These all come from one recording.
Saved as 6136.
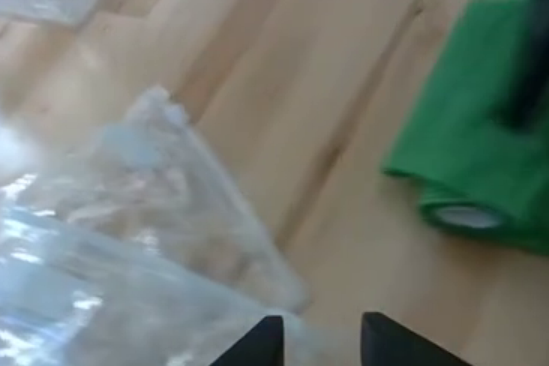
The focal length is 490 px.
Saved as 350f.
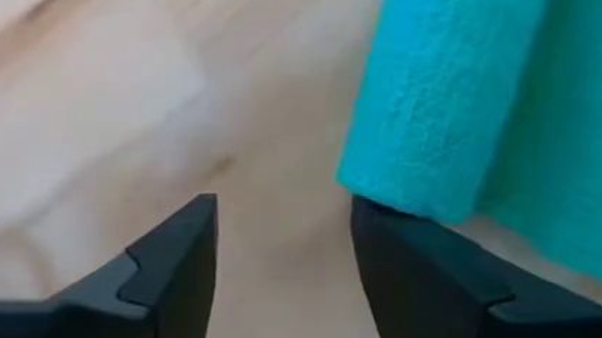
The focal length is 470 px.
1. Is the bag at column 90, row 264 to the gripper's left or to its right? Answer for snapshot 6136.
left
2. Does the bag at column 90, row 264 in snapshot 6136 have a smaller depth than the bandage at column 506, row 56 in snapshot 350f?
no
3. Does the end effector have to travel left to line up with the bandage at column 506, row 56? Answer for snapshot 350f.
no
